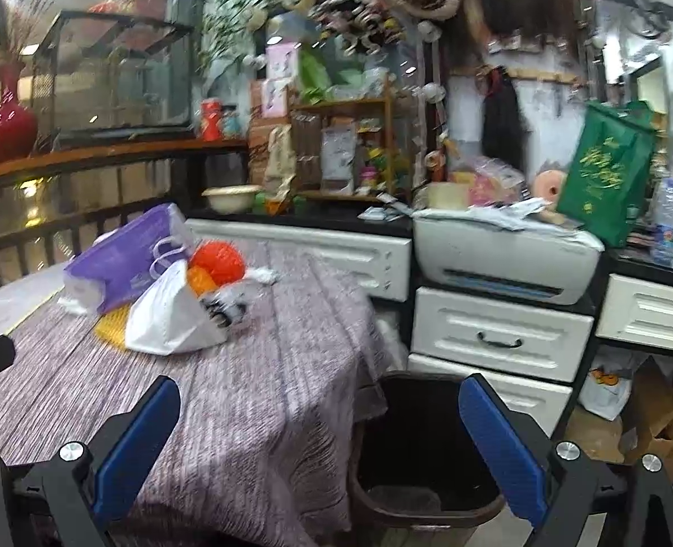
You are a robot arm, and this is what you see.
<question>Which one is deeper in the image, pixel x=591, y=113 or pixel x=151, y=189?</question>
<answer>pixel x=151, y=189</answer>
<question>Which is farther out, pixel x=503, y=55 or pixel x=170, y=420?</question>
<answer>pixel x=503, y=55</answer>
<question>How far away from the viewer does pixel x=567, y=451 sit? Use centimetres.</question>
<answer>6 cm</answer>
<question>Is it the case that pixel x=314, y=370 is closer to the camera than pixel x=228, y=140? (yes/no)</question>
<answer>yes</answer>
<question>dist pixel x=567, y=451 to pixel x=228, y=140? Use centimetres.</question>
<answer>139 cm</answer>
<question>Can you estimate how far pixel x=170, y=420 is from pixel x=503, y=55? Use centimetres.</question>
<answer>121 cm</answer>
